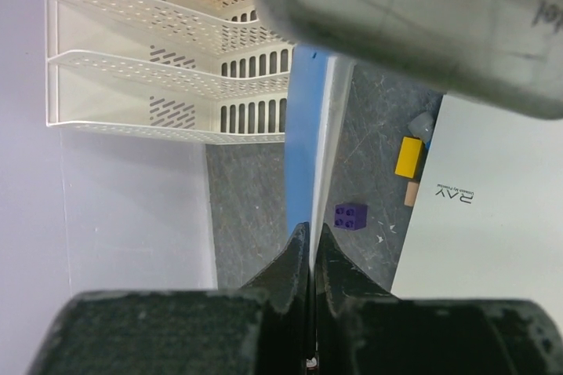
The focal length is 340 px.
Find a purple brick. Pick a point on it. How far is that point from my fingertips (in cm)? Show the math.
Where the fingertips would meet: pixel (312, 230), depth ≈ 14.9 cm
Purple brick: pixel (350, 212), depth ≈ 46.0 cm
Forward = object depth − fingertip depth = 46.0 − 14.9 = 31.1 cm
Right of the fingertips ≈ 4.6 cm
Down from the fingertips ≈ 1.4 cm
Straight-line distance = √(forward² + right² + down²) = √(31.1² + 4.6² + 1.4²) = 31.5 cm
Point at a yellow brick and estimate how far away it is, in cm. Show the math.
Pixel: (412, 143)
Opposite edges: (404, 175), (413, 138)
Span in pixels = √((413 − 404)² + (175 − 138)²) = 38 px
Real span ≈ 4.9 cm
Depth = focal length × real span / span in pixels = 340 × 4.9 / 38 = 43.8 cm
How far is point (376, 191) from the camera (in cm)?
47.9
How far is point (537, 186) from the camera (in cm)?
34.9
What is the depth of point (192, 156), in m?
0.677
